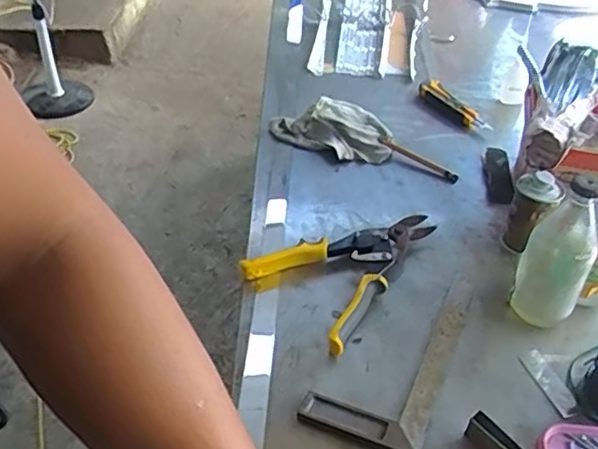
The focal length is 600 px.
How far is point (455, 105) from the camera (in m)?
0.980
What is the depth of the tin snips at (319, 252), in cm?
69.6
